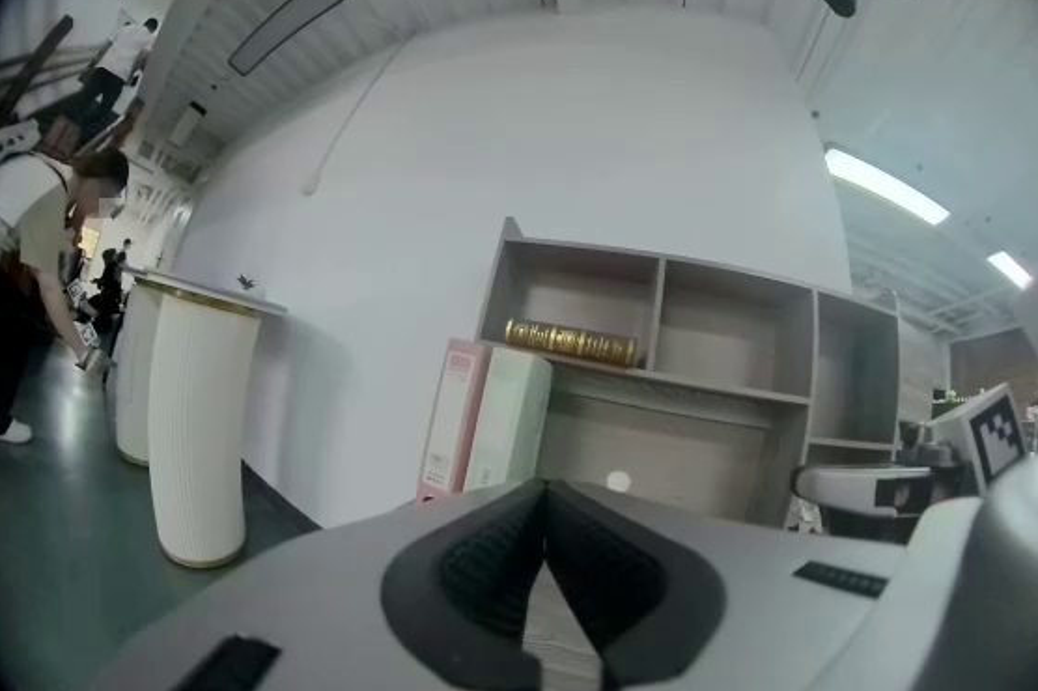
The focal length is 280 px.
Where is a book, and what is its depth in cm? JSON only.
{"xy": [574, 342], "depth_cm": 45.0}
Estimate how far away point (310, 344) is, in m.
0.800
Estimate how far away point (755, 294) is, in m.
0.493
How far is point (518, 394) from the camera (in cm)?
34.9
